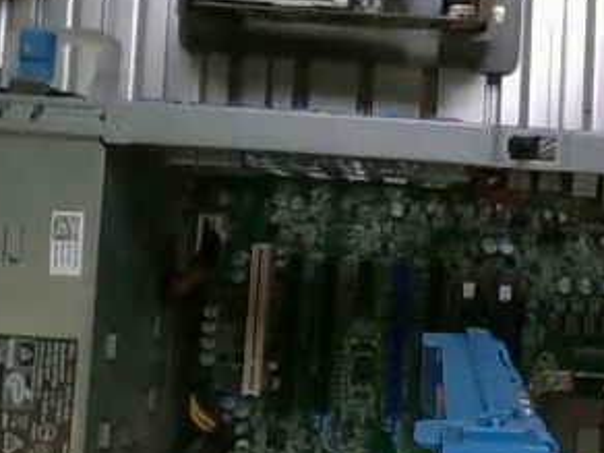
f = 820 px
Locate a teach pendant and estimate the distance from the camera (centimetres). teach pendant not found
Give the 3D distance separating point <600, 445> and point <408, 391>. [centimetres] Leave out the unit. 11.8
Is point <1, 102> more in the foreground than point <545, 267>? yes
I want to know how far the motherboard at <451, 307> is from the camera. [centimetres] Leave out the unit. 47.1
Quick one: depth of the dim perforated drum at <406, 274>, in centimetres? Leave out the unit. not in this picture
